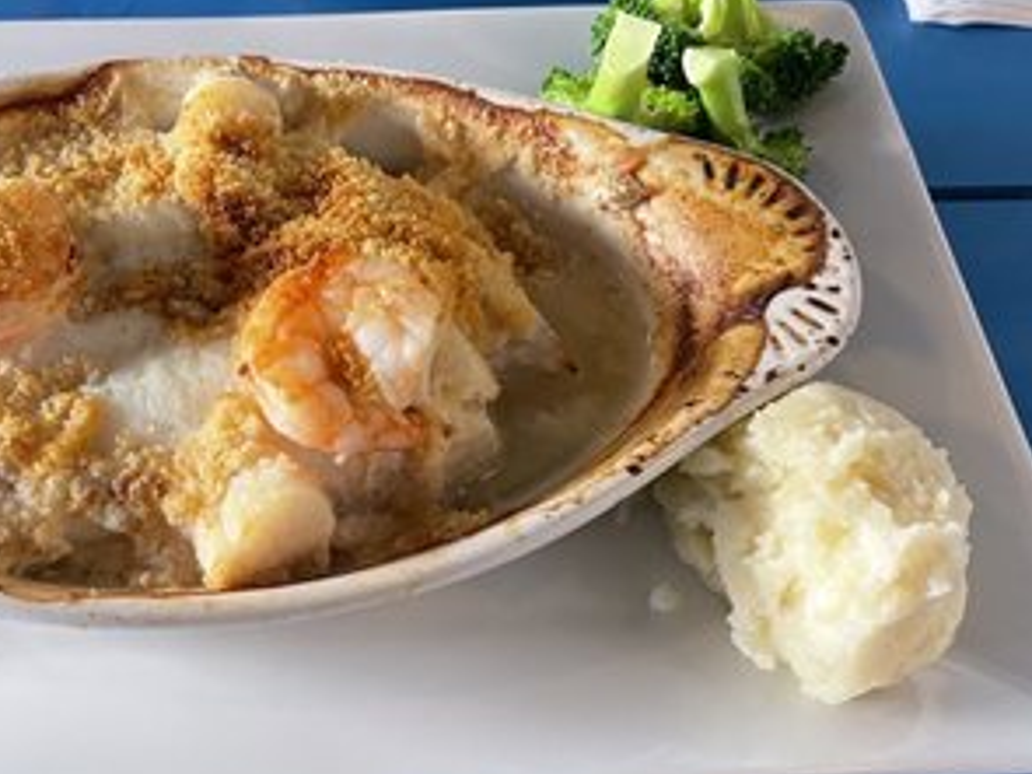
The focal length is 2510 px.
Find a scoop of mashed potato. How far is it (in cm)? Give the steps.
Position in the image: (827, 537)
Endpoints: (732, 429), (932, 660)
Apparent size = √((932 − 732)² + (660 − 429)²) = 306 px
True size ≈ 5.5 cm
Distance from the camera = focal length × true size / apparent size = 2510 × 5.5 / 306 = 45.1 cm
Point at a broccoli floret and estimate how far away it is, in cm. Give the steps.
Position in the image: (701, 61)
Endpoints: (554, 71), (841, 71)
Apparent size = 841 − 554 = 287 px
True size ≈ 6.3 cm
Distance from the camera = focal length × true size / apparent size = 2510 × 6.3 / 287 = 55.1 cm
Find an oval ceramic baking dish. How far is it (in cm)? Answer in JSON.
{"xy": [557, 173], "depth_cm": 50.4}
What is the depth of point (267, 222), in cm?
48.6
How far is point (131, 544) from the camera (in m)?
0.462
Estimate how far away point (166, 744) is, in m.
0.447
